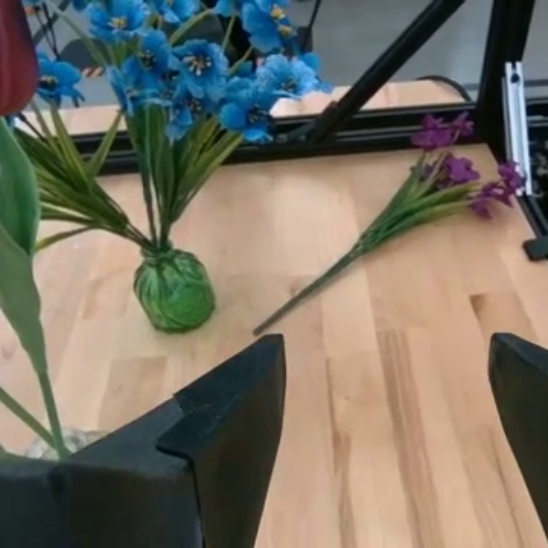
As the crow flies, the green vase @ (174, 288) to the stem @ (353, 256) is 179 millimeters.
